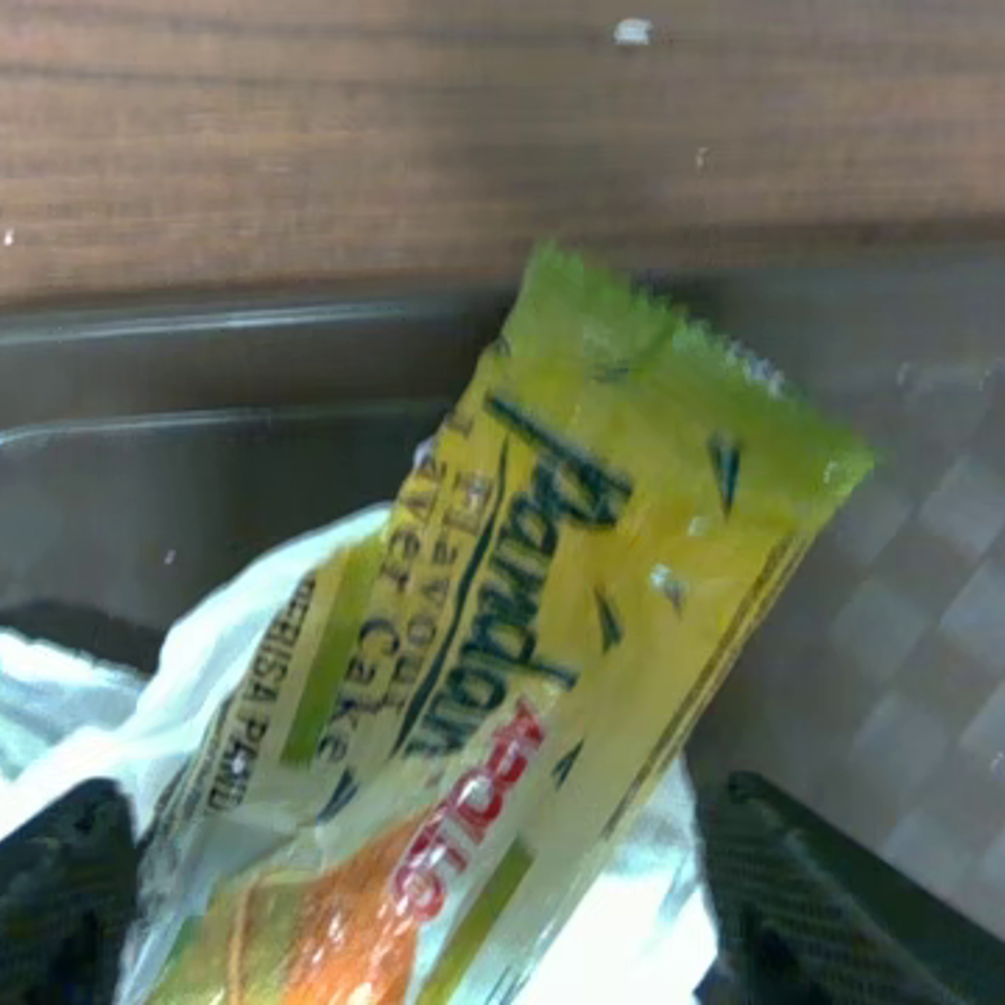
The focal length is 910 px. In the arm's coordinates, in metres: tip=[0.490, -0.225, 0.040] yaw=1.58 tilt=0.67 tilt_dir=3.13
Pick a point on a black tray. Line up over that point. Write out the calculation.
Black tray: at (60, 462)
Spot straight below the gripper: (401, 819)
Gap right in the picture ~ -0.056 m
Gap up in the picture ~ 0.051 m
Picture right, in the arm's axes = (cos(yaw), sin(yaw)) = (cos(1.58), sin(1.58)) = (-0.009, 1.000)
Picture up, in the arm's axes = (-sin(yaw), cos(yaw)) = (-1.000, -0.009)
Move = gap right * picture right + gap up * picture up = -0.056 * (-0.009, 1.000) + 0.051 * (-1.000, -0.009) = (-0.050, -0.056) m
Goal = tip + move = (0.490, -0.225) + (-0.050, -0.056) = (0.440, -0.281) m
Distance to move = sqrt((-0.050)**2 + (-0.056)**2) = 0.075 m
Lined up before the move (within 0.02 m)? 0.075 >= 0.02, so no
